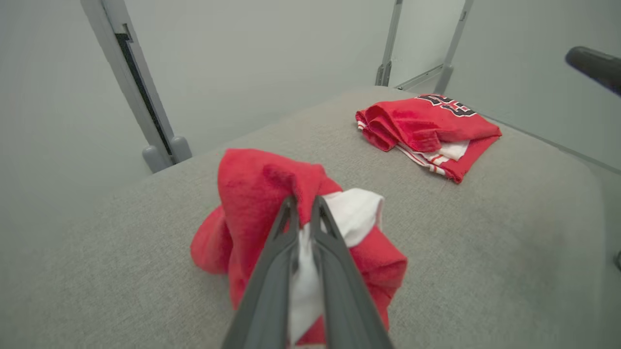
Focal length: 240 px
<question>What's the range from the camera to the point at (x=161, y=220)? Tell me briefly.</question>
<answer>Maybe 257 millimetres.</answer>
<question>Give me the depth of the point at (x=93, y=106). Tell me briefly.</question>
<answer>Roughly 465 millimetres.</answer>
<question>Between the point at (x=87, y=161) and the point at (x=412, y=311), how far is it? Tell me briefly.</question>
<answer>674 millimetres or so.</answer>
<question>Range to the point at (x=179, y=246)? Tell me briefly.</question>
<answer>231 millimetres, roughly.</answer>
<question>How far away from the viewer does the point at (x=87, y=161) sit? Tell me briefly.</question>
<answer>Close to 505 millimetres.</answer>
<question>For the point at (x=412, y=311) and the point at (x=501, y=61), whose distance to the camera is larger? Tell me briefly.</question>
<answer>Looks like the point at (x=501, y=61).</answer>
